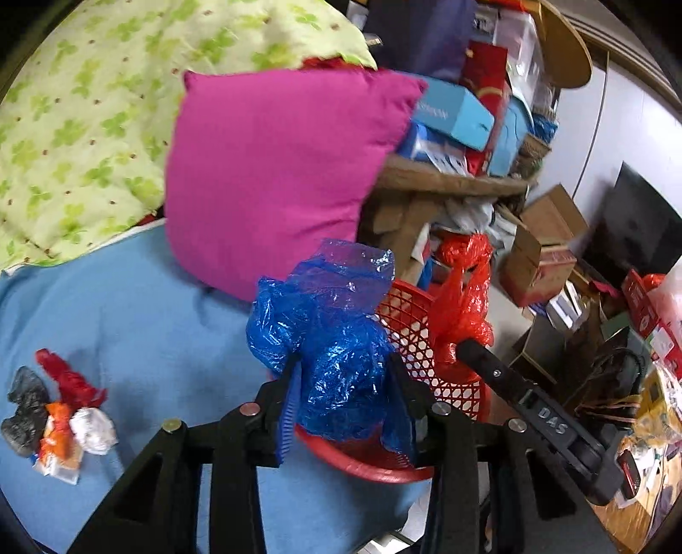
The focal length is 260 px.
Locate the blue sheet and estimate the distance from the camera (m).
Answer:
(140, 315), 0.346 m

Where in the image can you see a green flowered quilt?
(85, 111)

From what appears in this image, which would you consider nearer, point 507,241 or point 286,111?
point 286,111

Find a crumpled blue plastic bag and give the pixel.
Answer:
(328, 333)

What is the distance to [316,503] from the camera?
0.227 meters

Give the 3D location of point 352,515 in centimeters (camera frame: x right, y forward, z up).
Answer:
(1.4, 22.4, -26.1)

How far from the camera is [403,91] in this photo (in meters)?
0.202

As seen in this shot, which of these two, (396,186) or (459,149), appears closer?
(396,186)

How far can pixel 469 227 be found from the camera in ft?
3.449

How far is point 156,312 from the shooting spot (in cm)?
36.1

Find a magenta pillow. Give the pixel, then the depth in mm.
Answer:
(277, 171), 259 mm

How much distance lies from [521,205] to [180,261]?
6.656ft

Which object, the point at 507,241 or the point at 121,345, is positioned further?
the point at 507,241

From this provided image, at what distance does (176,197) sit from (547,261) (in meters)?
1.609

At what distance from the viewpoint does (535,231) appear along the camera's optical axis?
1.408 metres

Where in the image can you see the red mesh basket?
[409, 337]

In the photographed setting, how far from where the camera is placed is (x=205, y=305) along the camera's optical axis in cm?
39.7

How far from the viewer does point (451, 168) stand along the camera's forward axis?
49.9cm

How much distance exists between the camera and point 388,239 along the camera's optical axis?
0.566 meters

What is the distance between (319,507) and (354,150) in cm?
39.3

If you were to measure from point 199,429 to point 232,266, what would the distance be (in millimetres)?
293

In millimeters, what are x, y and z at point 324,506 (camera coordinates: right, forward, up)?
(-19, 226, -245)
